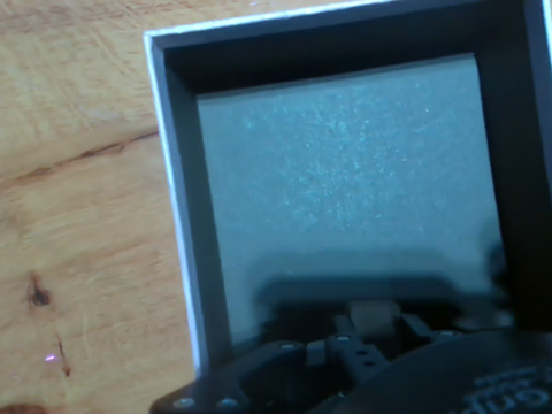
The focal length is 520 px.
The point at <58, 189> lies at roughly 0.27 m from the camera.
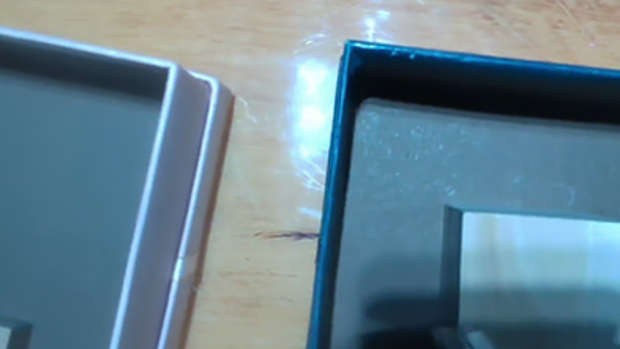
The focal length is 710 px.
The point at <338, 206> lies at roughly 0.29 m from the camera.
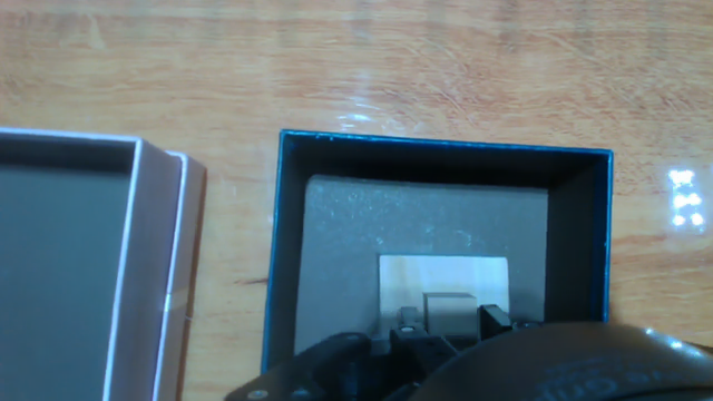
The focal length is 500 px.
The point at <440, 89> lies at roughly 0.30 m from the camera.
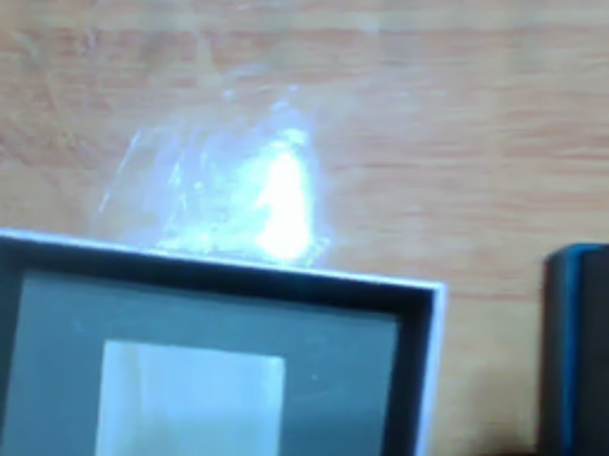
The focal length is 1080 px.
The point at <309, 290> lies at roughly 0.38 m from the camera.
